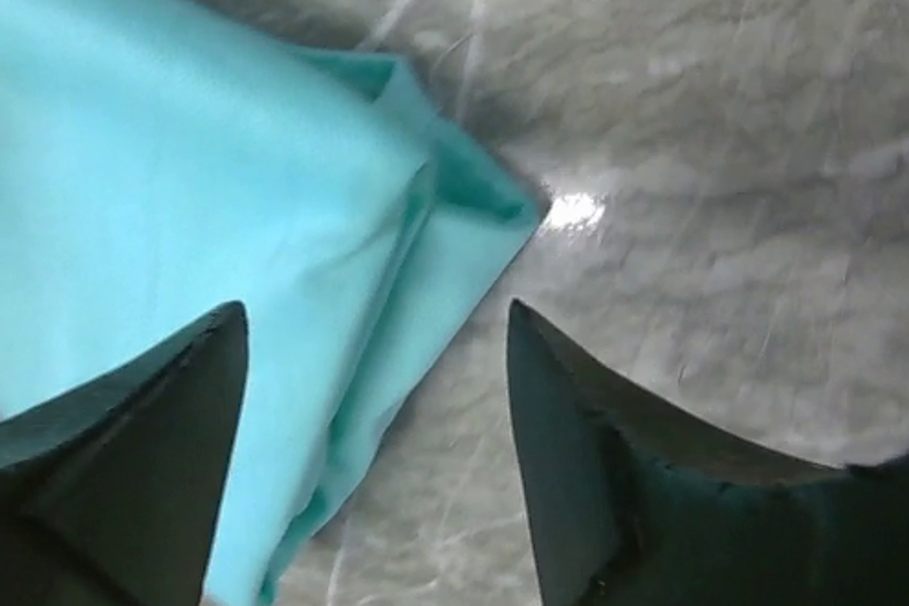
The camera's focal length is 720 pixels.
how far do I still have to push forward to be even with the teal-green t-shirt seen at column 110, row 145
(A) 7.2 centimetres
(B) 17.2 centimetres
(C) 11.1 centimetres
(D) 4.7 centimetres
A
Tell me the sideways distance I'd have to cover to line up with the teal-green t-shirt seen at column 110, row 145.
(A) 8.0 centimetres right
(B) 8.0 centimetres left
B
